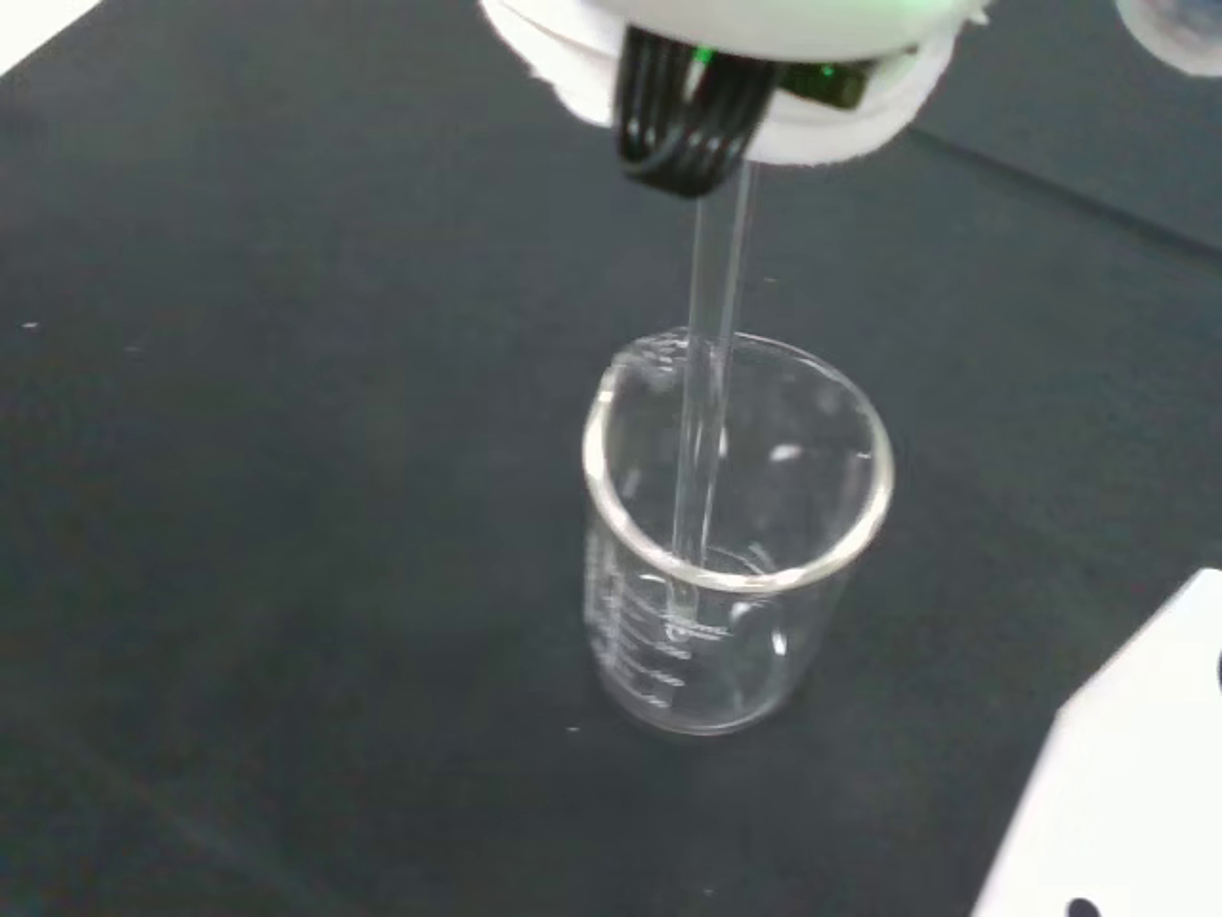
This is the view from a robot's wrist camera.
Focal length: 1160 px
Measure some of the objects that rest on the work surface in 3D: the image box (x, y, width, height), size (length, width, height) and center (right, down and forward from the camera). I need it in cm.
1. clear glass beaker: [582, 329, 312, 407]; [6.7, 6.7, 9.8]; [2.6, 2.5, 30.0] cm

